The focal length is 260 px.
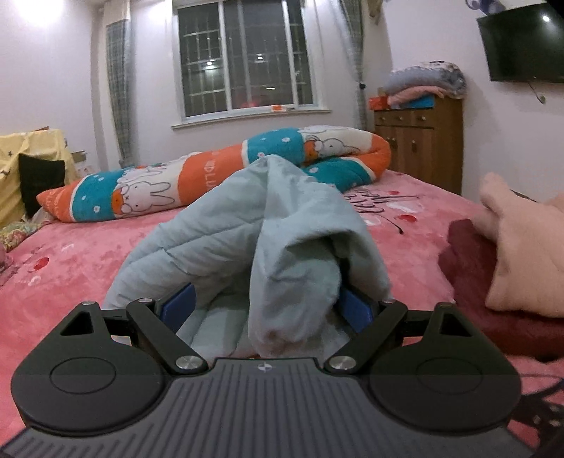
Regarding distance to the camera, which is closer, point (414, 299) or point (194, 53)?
point (414, 299)

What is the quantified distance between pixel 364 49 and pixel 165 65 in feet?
6.04

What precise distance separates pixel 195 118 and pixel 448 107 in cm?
209.1

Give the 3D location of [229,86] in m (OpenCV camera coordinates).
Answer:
(-0.389, -1.287, 2.221)

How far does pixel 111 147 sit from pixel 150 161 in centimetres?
43.1

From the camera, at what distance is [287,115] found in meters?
2.23

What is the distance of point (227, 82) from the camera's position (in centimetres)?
220.9

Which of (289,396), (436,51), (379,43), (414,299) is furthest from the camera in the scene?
(379,43)

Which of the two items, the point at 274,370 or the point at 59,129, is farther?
the point at 59,129

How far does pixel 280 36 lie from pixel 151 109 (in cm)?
140.7

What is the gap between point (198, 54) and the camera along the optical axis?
2090 millimetres

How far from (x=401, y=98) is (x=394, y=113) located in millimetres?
206

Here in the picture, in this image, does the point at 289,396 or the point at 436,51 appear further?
the point at 436,51

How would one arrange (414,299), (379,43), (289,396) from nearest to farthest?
(289,396)
(414,299)
(379,43)

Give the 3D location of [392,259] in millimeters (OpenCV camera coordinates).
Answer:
(225, 67, 448)

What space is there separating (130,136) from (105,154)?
31.3 cm

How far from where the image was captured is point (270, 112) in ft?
7.23

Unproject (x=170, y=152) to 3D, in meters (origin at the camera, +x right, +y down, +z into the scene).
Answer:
(-0.932, -0.664, 2.273)

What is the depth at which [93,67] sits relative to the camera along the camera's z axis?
1.72m

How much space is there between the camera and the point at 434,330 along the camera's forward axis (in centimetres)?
6.6

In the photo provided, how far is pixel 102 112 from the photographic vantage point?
1941mm

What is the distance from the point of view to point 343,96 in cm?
214.1

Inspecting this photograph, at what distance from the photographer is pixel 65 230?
878mm
